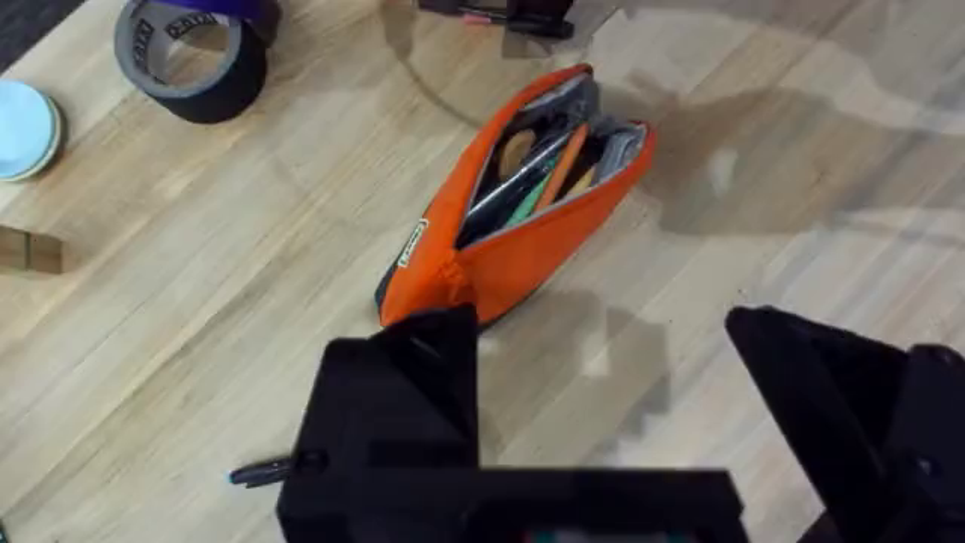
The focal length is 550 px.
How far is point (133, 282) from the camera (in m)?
0.426
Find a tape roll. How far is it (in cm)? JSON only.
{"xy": [208, 100], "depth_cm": 40.6}
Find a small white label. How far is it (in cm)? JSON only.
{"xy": [424, 223], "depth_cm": 36.8}
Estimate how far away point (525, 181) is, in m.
0.398
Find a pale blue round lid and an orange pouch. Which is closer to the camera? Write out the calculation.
Pale blue round lid: pixel (27, 121), depth ≈ 42.7 cm
Orange pouch: pixel (454, 269), depth ≈ 32.6 cm
Depths: 32.6 < 42.7
Closer to the camera: orange pouch
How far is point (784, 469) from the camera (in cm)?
40.6
